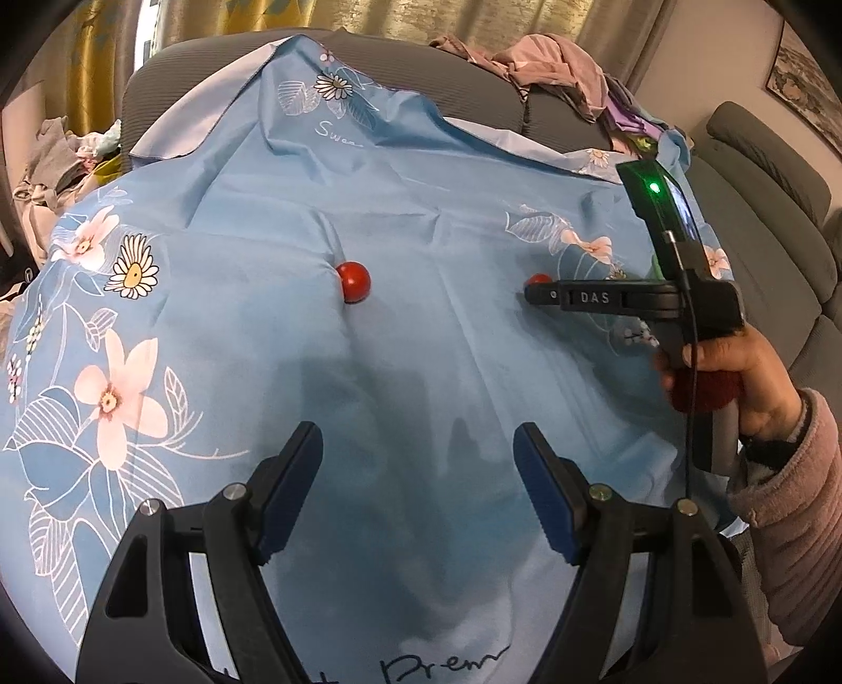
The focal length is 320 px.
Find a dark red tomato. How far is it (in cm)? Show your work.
Pixel: (355, 276)
Edges: (350, 261), (360, 301)
Size in pixels = √((360 - 350)² + (301 - 261)²) = 41 px
Actual size ≈ 2.9 cm
Distance from the camera = focal length · actual size / size in pixels = 320 · 2.9 / 41 = 22.6 cm
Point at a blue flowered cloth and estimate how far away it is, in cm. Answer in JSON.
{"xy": [185, 324], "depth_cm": 17.1}
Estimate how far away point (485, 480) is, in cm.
16.9
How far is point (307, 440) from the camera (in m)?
0.10
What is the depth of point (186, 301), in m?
0.18
